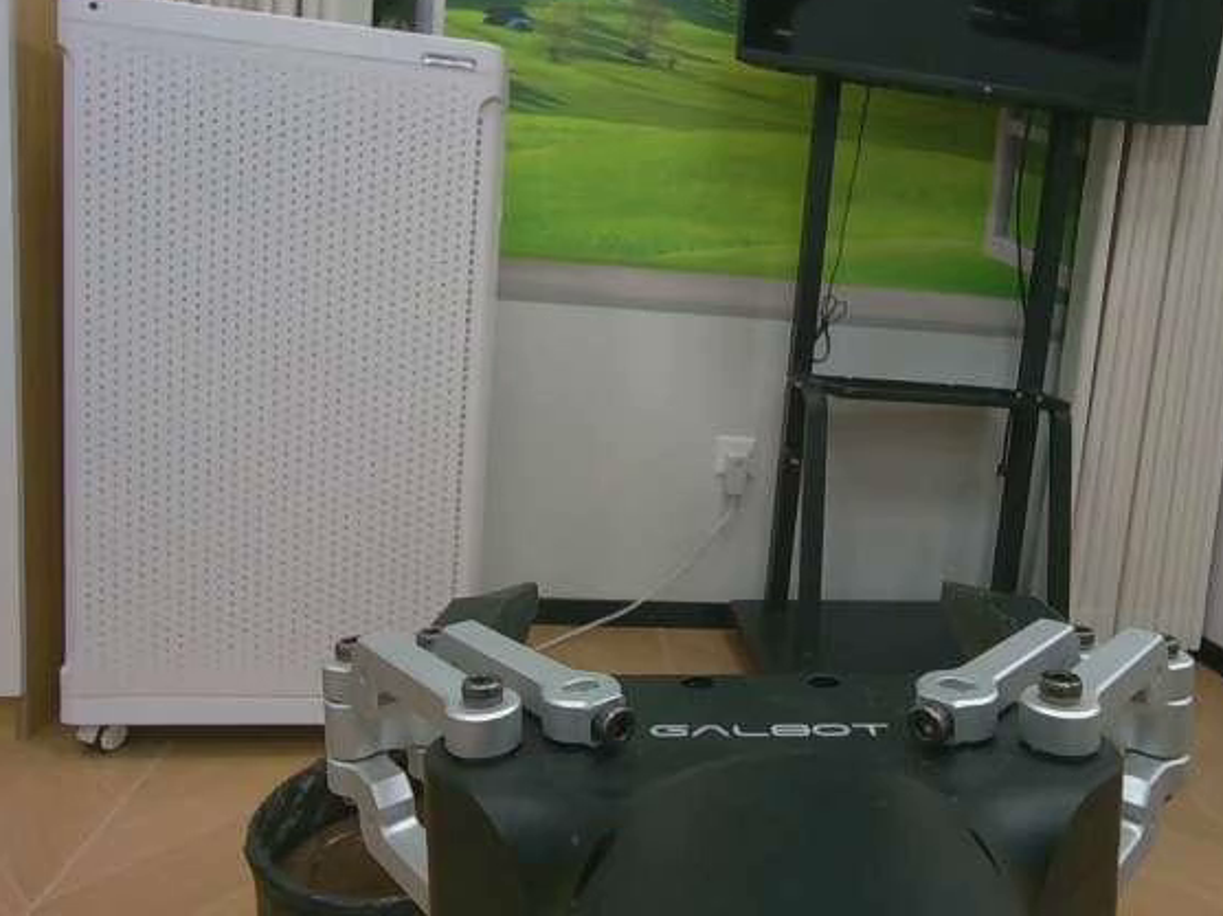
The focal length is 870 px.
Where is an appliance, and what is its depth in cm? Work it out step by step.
Pixel: (266, 345)
Edges: (283, 15), (285, 723)
Size in pixels = √((285 − 283)² + (723 − 15)²) = 708 px
Physical size ≈ 98.5 cm
Depth = focal length × physical size ÷ size in pixels = 870 × 98.5 ÷ 708 = 121.0 cm
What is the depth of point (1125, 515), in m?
1.848
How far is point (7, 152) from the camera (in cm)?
112.4
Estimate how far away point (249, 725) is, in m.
1.258
